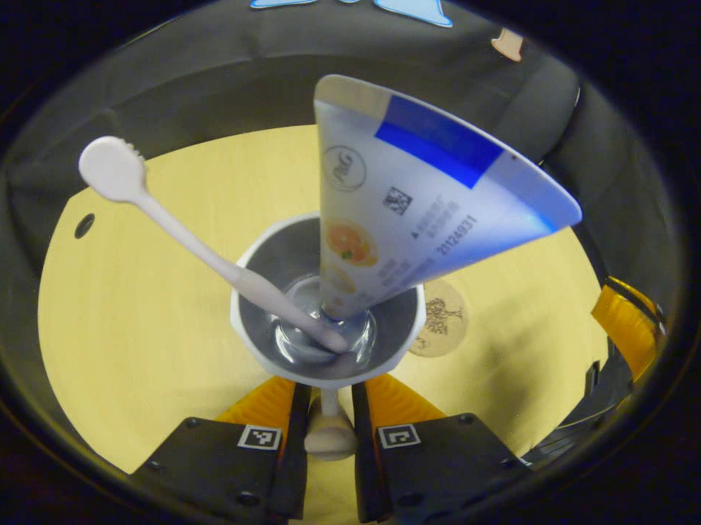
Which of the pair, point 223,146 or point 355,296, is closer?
point 355,296

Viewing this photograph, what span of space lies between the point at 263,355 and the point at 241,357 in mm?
135

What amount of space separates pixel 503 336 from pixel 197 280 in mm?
364

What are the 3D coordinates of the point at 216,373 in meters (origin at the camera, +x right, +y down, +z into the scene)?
(-0.120, 0.116, 0.165)

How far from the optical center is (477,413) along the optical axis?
0.604ft

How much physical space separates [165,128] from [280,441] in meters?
0.50

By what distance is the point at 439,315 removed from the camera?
0.23 meters

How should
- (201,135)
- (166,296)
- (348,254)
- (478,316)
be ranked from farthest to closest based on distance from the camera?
(201,135)
(478,316)
(166,296)
(348,254)

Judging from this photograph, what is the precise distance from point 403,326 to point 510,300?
0.26 meters

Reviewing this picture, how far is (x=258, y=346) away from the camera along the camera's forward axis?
0.257ft

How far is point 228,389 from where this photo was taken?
16.0 centimetres

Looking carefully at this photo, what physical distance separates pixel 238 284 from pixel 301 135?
0.39m

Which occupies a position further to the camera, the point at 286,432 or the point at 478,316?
the point at 478,316

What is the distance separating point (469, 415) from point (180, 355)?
0.774 feet

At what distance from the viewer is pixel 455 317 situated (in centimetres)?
23.5

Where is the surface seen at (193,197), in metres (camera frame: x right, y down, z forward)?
(-0.207, -0.103, 0.251)

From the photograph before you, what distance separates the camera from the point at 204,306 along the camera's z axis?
7.56 inches

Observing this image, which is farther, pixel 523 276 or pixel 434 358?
pixel 523 276

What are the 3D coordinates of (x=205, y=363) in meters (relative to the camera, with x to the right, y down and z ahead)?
(-0.132, 0.107, 0.167)

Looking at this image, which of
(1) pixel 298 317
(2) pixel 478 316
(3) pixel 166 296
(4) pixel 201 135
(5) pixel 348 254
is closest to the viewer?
(5) pixel 348 254

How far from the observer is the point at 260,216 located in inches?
10.00

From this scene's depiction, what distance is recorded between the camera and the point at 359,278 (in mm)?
72

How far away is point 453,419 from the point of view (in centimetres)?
6.9
